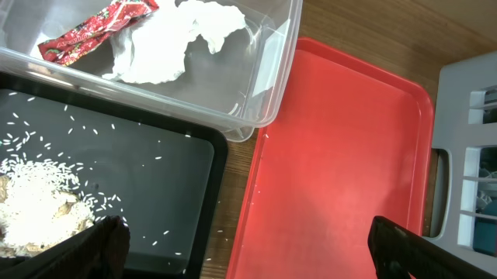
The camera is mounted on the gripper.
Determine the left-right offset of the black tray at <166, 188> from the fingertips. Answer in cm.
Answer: left by 9.9
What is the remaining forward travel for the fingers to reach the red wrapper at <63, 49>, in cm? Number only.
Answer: 20.8
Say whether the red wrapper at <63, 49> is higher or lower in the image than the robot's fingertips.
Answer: Higher.
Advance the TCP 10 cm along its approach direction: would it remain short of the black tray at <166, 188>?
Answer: Yes.
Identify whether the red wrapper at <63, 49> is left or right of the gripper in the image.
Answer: left
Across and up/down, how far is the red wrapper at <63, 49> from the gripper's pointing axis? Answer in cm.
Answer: left by 19.6 / up by 4.2
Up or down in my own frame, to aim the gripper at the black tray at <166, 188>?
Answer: down
